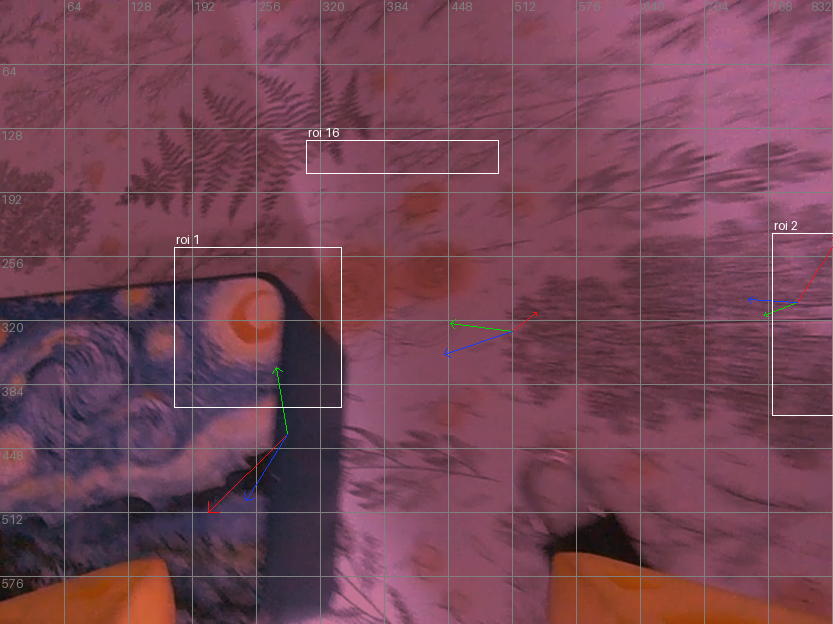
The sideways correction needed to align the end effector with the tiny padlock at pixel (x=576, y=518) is 8.7 cm to the right.
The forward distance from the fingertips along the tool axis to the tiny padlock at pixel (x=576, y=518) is 11.2 cm.
